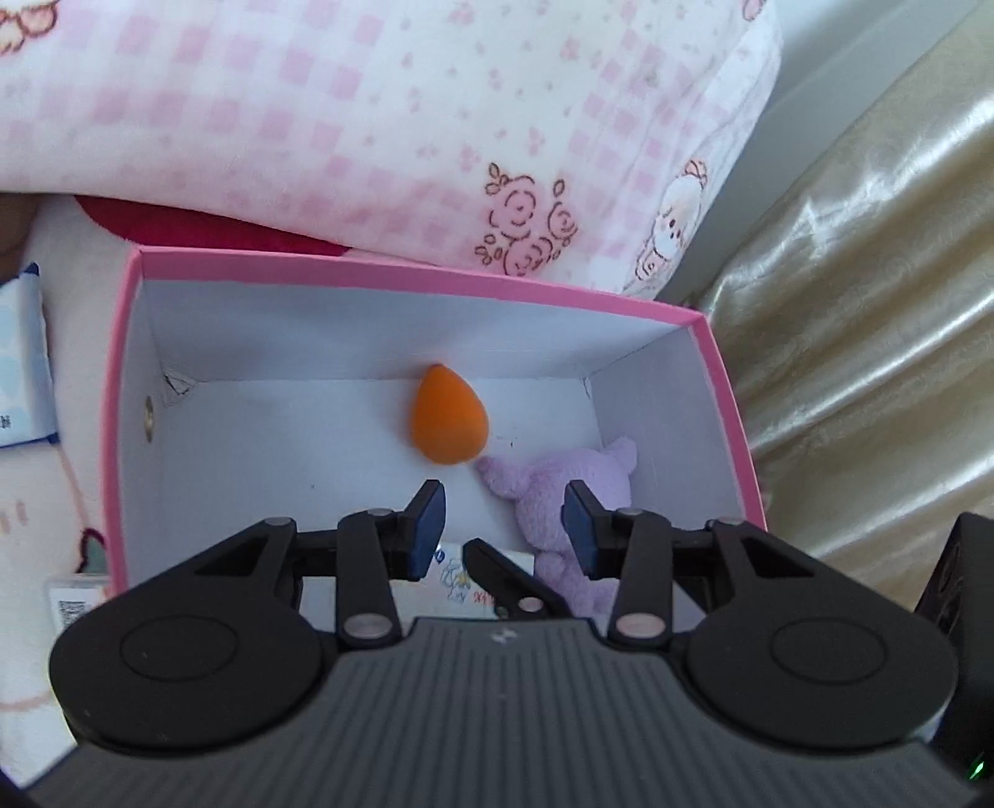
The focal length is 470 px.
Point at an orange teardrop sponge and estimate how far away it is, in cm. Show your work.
Pixel: (448, 414)
Opposite edges: (414, 395), (484, 448)
Size in pixels = sqrt((484 - 414)^2 + (448 - 395)^2) = 88 px
Physical size: about 4.7 cm
Depth = focal length * physical size / size in pixels = 470 * 4.7 / 88 = 25.1 cm
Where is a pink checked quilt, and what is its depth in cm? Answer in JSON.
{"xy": [386, 125], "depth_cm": 20.3}
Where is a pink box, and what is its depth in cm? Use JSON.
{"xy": [118, 386], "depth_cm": 9.3}
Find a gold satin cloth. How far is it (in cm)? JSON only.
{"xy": [870, 324], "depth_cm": 45.9}
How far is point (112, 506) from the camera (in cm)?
8.3
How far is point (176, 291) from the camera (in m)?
0.12
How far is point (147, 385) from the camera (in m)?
0.14
